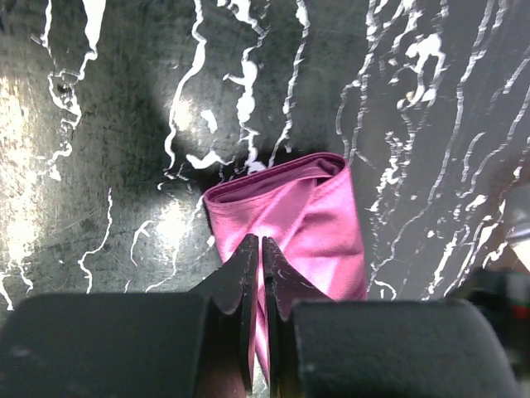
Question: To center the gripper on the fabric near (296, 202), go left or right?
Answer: Right.

